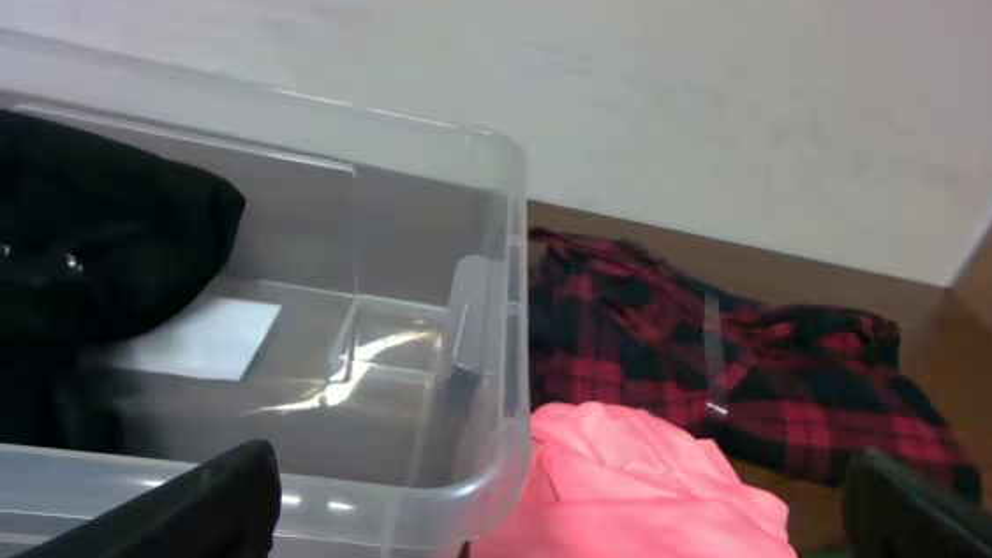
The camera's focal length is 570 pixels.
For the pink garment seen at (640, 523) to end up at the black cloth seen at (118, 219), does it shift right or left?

left

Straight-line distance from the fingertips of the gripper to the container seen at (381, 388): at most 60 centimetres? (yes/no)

yes

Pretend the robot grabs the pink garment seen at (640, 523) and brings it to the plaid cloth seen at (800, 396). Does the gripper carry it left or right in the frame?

right

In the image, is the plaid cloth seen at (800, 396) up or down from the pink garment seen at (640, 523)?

up

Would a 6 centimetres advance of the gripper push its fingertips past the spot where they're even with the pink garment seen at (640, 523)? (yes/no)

no

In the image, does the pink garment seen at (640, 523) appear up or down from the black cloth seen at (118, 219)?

down

